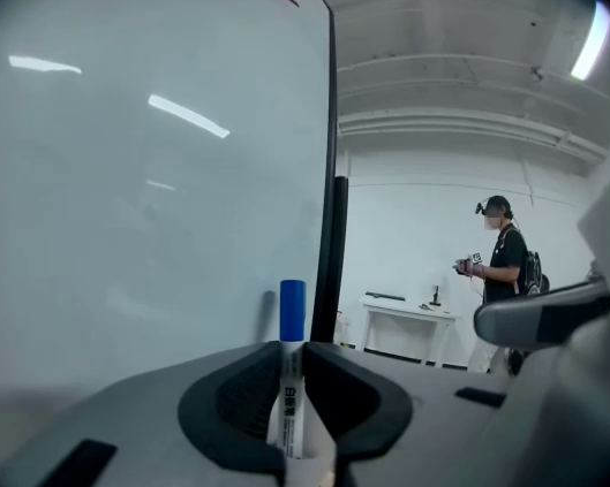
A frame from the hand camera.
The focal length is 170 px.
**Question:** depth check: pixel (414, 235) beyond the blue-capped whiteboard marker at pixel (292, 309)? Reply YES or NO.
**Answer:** YES

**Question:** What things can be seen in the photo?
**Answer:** In view are a whiteboard, a marker with a blue cap, black gripper fingers, a white table, and a person wearing a cap and a backpack.

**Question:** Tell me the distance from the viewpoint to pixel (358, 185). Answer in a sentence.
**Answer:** The distance between the camera and pixel (358, 185) comes out to 2.336 m.

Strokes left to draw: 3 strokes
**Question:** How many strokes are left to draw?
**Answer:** There are 3 strokes left to draw.

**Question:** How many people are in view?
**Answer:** There is one person in view.

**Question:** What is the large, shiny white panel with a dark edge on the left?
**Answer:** It is a whiteboard.

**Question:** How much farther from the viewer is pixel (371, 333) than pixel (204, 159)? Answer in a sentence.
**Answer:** With pixel (204, 159) set to zero depth, pixel (371, 333) sits at 1.821 m.

